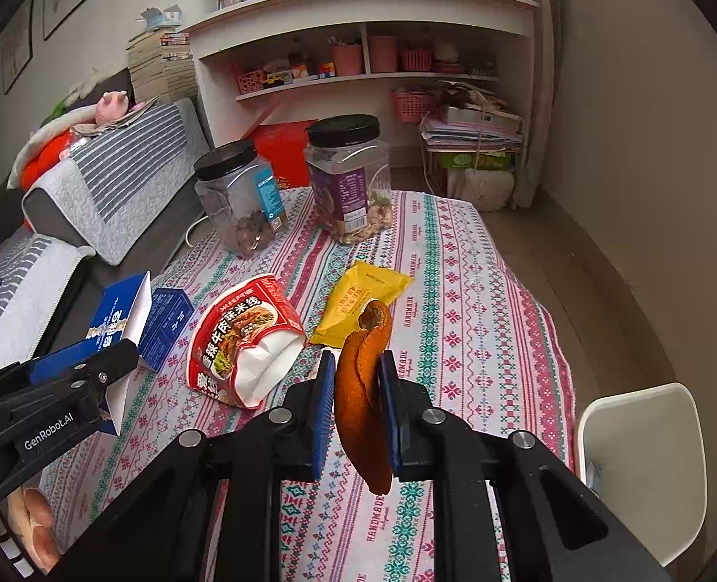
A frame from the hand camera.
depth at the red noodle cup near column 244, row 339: 23.5 cm
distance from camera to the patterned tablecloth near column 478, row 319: 30.4 cm
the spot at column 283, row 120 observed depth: 105.0 cm
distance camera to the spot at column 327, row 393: 9.3 cm
